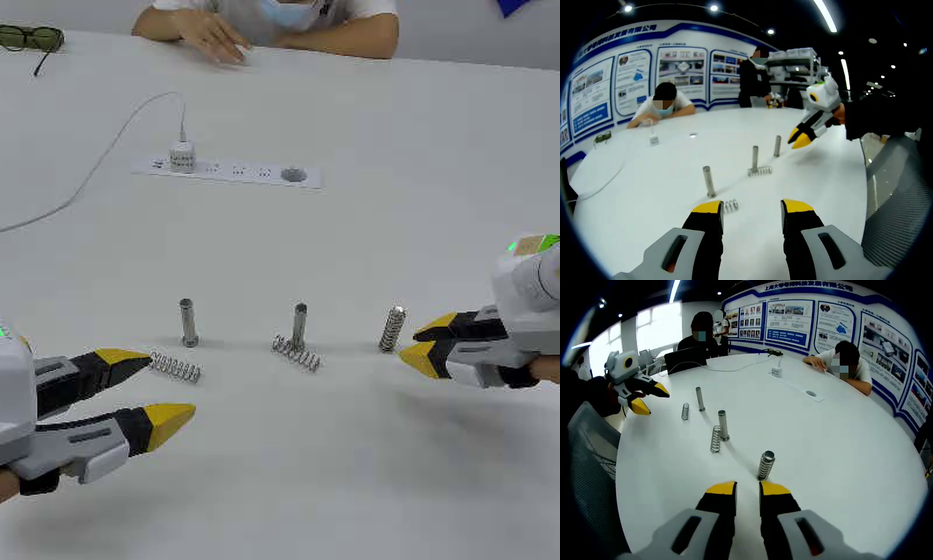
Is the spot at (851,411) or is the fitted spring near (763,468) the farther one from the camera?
the spot at (851,411)
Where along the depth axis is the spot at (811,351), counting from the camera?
around 1670 millimetres
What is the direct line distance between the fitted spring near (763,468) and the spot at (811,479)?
around 89 millimetres
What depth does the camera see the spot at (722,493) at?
around 79 millimetres
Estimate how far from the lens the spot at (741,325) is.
around 2725 millimetres
